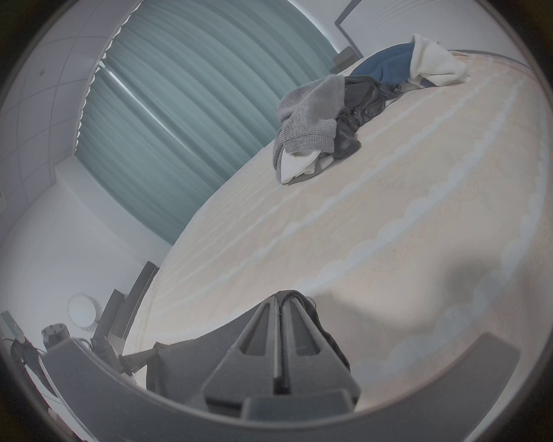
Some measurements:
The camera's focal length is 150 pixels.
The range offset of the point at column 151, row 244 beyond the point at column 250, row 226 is 168.4 centimeters.
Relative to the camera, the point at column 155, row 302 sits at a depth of 45.2 centimeters.
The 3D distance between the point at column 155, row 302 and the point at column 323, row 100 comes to 81.1 centimeters.
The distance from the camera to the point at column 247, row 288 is 17.1 centimeters.
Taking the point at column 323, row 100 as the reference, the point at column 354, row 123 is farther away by 3.6 centimeters.
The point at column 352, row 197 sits 14.9 centimeters from the camera.
